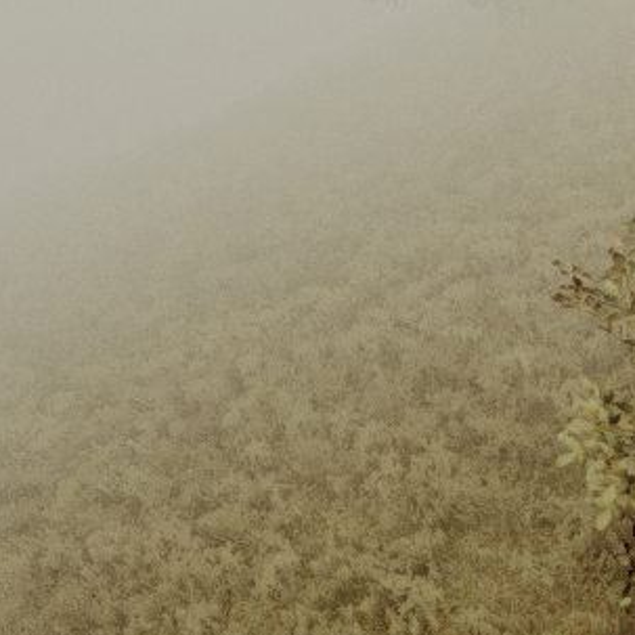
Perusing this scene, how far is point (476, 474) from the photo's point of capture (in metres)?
6.31

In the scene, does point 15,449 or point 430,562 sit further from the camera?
point 15,449

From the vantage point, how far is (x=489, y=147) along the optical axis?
47.1 feet

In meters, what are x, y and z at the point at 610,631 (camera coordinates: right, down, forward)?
(2.09, 2.25, 4.63)

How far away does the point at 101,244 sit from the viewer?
2223 cm

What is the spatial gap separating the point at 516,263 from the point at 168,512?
5.99m

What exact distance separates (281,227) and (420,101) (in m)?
8.20

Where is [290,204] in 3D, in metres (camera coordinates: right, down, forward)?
(-0.68, -2.73, 16.81)

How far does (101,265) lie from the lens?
1943 centimetres

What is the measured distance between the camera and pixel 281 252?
14409 millimetres

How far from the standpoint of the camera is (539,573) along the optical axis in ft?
16.4

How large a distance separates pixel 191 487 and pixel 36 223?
27612 millimetres

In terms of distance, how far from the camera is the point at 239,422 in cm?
891

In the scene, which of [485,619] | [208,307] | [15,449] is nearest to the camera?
[485,619]

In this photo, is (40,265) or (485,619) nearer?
(485,619)

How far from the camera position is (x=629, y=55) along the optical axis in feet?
49.4

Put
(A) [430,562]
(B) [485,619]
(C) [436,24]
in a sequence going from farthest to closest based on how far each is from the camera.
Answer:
(C) [436,24]
(A) [430,562]
(B) [485,619]

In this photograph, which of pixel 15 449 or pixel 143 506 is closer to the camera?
pixel 143 506

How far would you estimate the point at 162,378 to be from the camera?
1173cm

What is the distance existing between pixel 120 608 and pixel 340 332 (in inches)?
193

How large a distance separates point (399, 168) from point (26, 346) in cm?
987

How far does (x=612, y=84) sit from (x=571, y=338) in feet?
30.9
